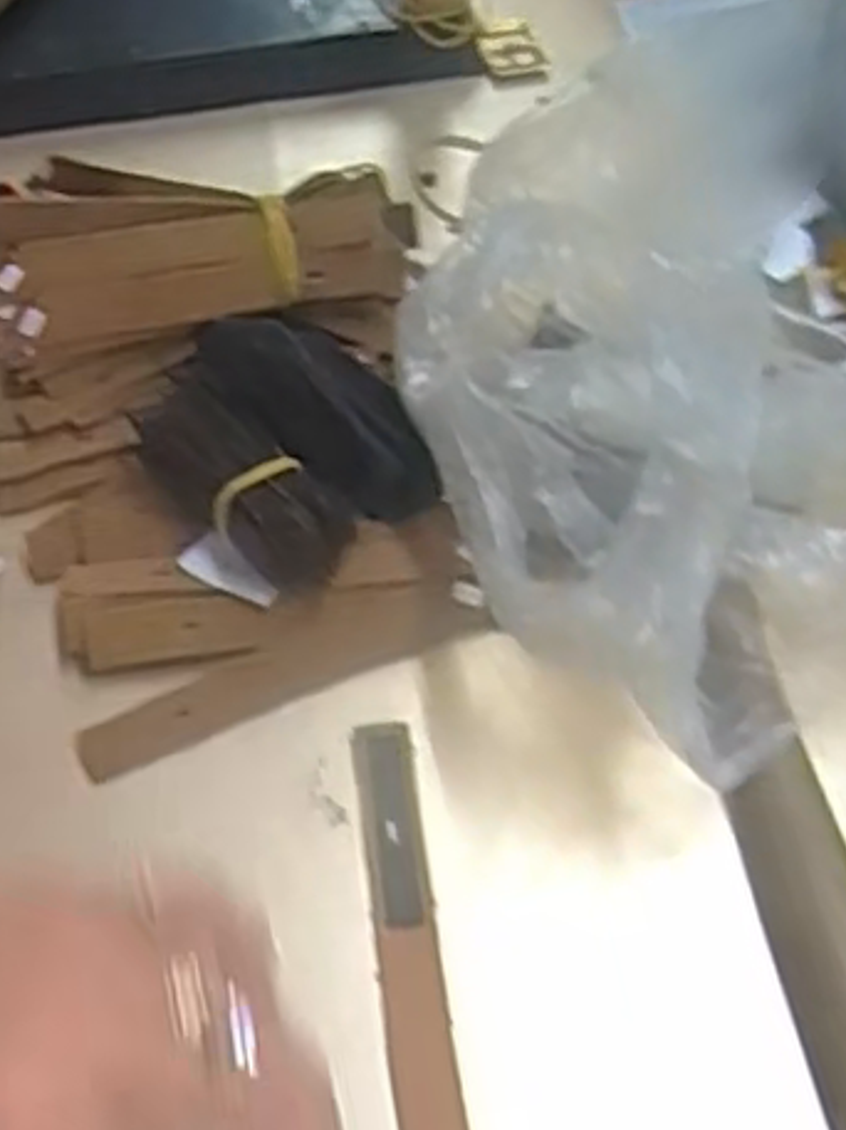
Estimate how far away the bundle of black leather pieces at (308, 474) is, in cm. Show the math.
Endpoints: (200, 331), (427, 513)
Actual size ~ 9.0 cm
Size in pixels = sqrt((427 - 200)**2 + (513 - 331)**2) = 291 px
Focal length ~ 1410 px
Distance = focal length * actual size / size in pixels = 1410 * 9.0 / 291 = 43.6 cm
